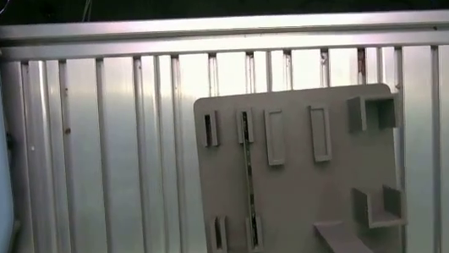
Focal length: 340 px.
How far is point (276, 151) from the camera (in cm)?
34.1
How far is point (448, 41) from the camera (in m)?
0.356
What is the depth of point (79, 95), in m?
0.354
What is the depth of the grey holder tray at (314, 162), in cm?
34.3
